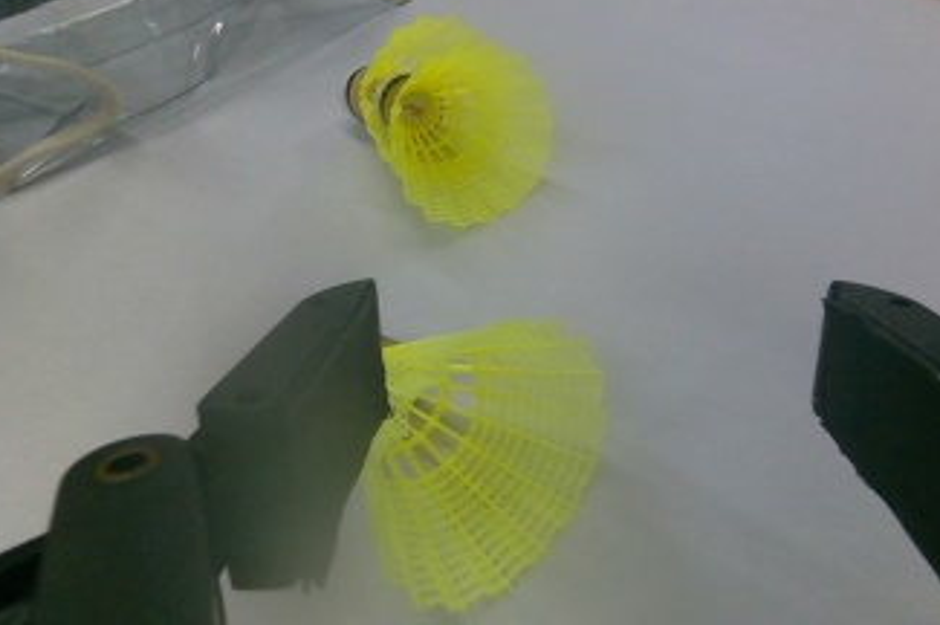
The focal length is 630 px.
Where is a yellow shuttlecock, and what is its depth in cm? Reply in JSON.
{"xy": [446, 96], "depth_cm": 25.8}
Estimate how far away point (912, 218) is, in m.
0.214
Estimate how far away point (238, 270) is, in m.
0.238
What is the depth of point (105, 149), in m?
0.313
